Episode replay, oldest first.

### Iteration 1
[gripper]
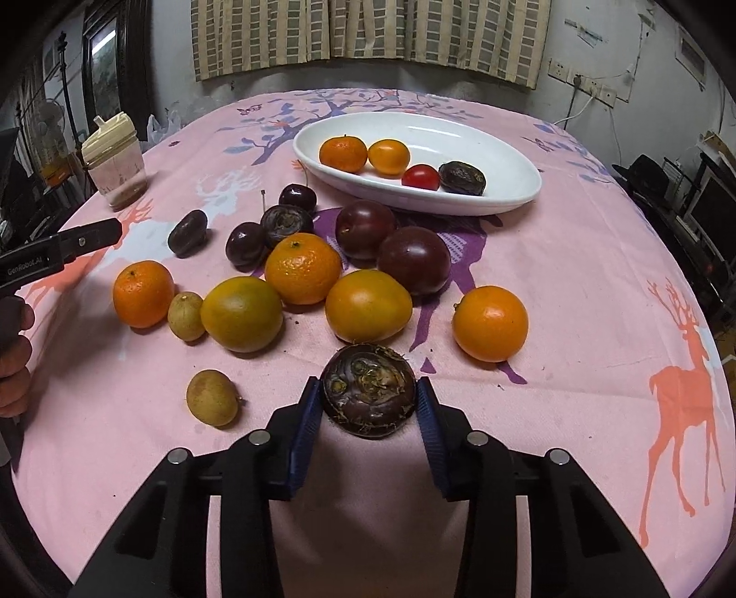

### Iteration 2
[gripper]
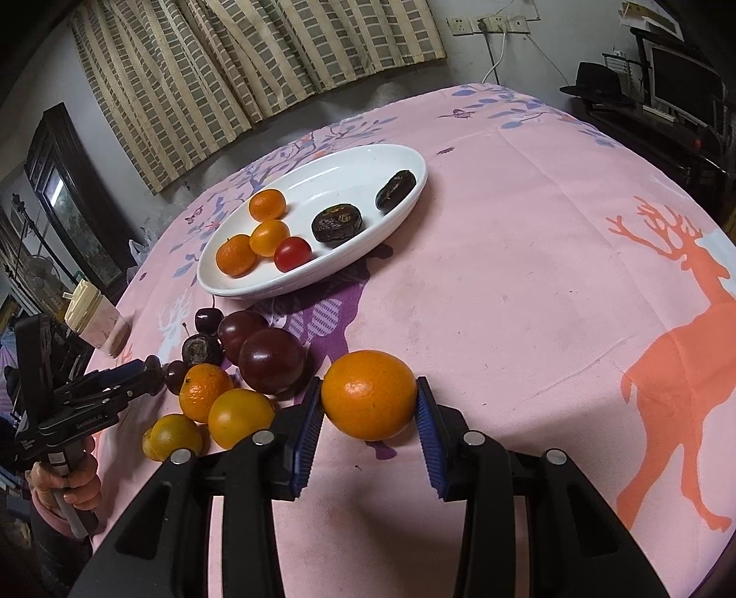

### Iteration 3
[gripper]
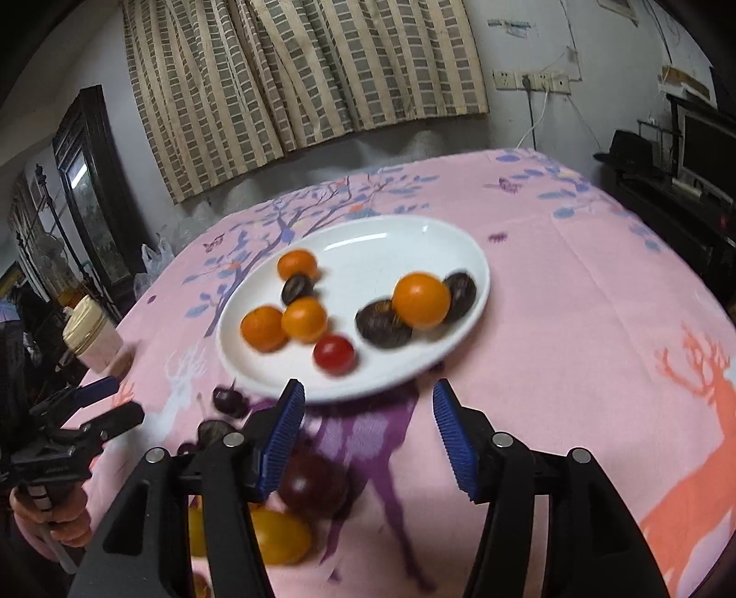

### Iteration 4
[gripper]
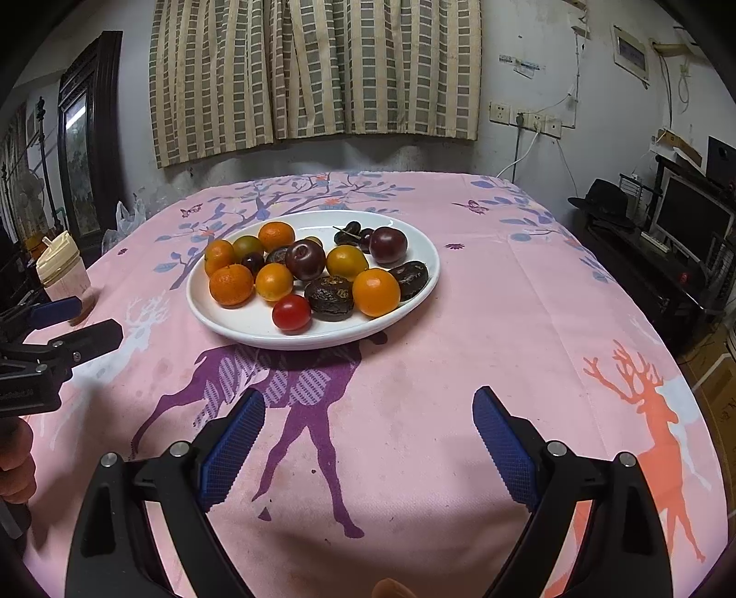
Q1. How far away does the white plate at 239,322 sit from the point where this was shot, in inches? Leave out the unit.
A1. 9.2

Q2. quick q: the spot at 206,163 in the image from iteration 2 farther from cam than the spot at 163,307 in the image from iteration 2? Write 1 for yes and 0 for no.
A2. 1

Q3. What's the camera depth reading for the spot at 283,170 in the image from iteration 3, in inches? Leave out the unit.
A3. 41.5

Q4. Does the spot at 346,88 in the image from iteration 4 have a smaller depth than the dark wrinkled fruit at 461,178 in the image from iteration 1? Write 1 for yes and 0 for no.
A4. 0

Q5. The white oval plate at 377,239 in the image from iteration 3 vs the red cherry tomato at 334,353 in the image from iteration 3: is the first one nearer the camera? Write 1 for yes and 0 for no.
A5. 0

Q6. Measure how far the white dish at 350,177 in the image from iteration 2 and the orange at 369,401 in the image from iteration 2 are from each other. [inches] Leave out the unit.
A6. 11.6

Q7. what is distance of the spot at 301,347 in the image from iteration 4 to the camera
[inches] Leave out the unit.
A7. 7.4

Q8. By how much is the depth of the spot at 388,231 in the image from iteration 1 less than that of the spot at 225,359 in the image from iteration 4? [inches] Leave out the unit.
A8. 1.7

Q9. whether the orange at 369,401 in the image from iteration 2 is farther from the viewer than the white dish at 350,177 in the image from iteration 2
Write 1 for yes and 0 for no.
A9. 0

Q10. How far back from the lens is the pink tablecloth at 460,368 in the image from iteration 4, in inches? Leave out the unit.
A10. 7.7

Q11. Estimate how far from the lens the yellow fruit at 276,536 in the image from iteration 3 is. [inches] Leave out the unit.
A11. 4.1

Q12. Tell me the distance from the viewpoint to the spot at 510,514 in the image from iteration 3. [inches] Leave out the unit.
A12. 1.8

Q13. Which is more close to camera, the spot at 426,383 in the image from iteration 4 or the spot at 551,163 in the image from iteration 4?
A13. spot at 426,383 in the image from iteration 4

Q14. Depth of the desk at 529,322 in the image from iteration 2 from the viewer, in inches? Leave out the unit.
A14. 5.2

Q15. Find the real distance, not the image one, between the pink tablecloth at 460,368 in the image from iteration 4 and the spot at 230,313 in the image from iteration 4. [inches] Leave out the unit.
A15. 8.0

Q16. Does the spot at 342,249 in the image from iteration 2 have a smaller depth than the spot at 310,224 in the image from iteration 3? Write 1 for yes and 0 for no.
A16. 1

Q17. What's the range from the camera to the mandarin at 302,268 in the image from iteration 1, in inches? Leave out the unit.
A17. 5.4

